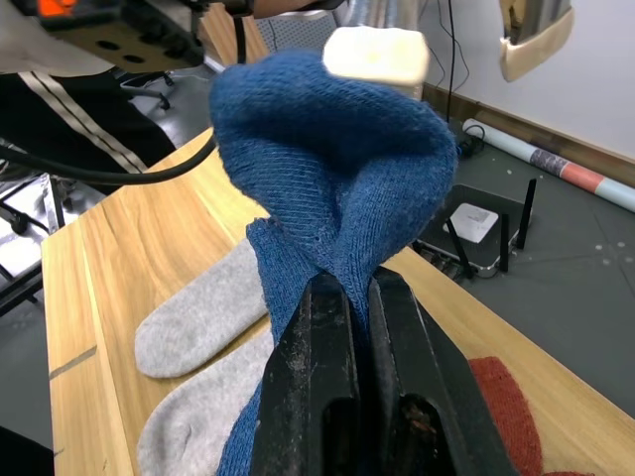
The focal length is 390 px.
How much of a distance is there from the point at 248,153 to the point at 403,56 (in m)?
0.045

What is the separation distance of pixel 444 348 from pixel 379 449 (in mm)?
20

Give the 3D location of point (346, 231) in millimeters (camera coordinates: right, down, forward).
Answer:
(7, -1, 96)

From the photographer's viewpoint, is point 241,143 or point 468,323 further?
point 468,323

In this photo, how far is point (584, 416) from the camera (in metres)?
0.206

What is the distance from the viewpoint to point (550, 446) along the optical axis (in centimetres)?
20.1

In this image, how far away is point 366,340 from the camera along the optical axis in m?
0.079

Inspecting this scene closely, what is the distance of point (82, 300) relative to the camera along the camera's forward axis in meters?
0.396

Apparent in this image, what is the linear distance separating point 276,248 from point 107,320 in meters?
0.330

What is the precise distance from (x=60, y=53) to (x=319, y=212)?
0.360 feet

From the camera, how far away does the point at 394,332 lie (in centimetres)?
6.8

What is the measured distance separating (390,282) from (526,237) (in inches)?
42.52

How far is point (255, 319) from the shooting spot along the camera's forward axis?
306 millimetres

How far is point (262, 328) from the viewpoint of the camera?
0.992ft

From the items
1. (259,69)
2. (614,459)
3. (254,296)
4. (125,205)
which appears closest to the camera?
(259,69)

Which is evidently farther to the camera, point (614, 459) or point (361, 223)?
point (614, 459)

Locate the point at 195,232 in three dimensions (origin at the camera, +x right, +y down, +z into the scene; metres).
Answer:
(-0.128, -0.004, 0.405)

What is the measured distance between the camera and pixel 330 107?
0.087m

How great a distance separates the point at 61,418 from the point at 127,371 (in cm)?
6.1

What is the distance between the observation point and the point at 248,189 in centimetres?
10.5

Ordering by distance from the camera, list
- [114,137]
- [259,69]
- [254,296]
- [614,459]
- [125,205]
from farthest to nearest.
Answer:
[114,137], [125,205], [254,296], [614,459], [259,69]

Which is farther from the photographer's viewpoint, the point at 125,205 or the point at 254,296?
the point at 125,205

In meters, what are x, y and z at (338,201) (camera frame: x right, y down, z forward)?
(0.006, -0.009, 0.103)
